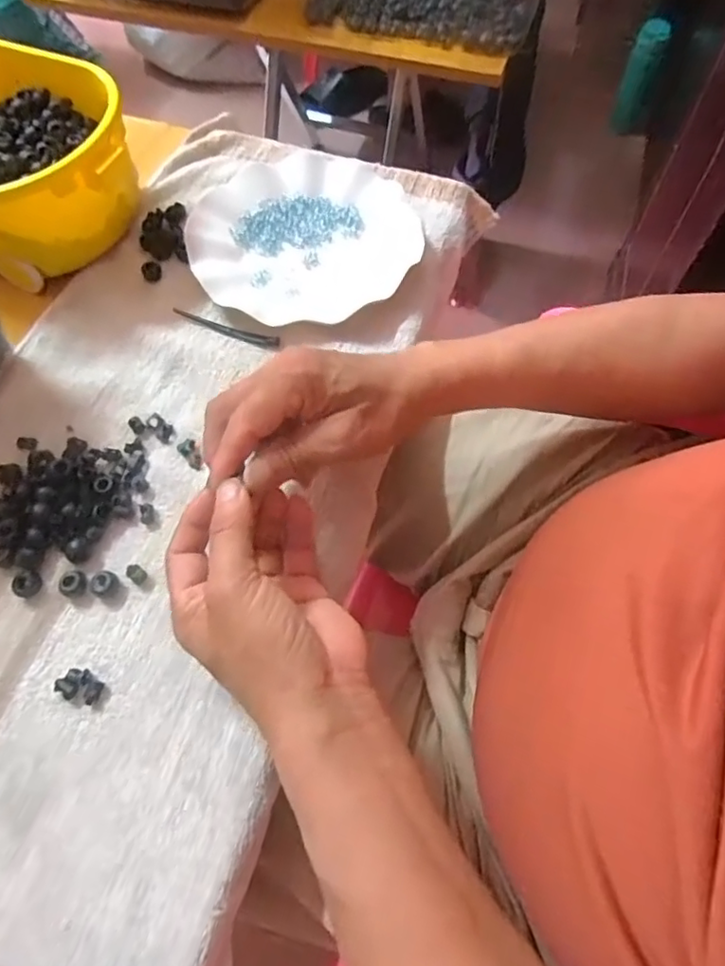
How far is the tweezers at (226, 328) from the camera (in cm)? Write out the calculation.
Edges: (176, 315), (280, 346)
Real size parallel to the image plane ≈ 8.4 cm
Apparent size = √((280 - 176)² + (346 - 315)²) = 109 px
Focal length ≈ 600 px
Depth = focal length × real size / apparent size = 600 × 8.4 / 109 = 46.2 cm
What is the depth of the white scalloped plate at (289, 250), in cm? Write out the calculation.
Edges: (183, 236), (424, 236)
Real size parallel to the image plane ≈ 20.1 cm
Apparent size = 424 - 183 = 241 px
Depth = focal length × real size / apparent size = 600 × 20.1 / 241 = 50.0 cm
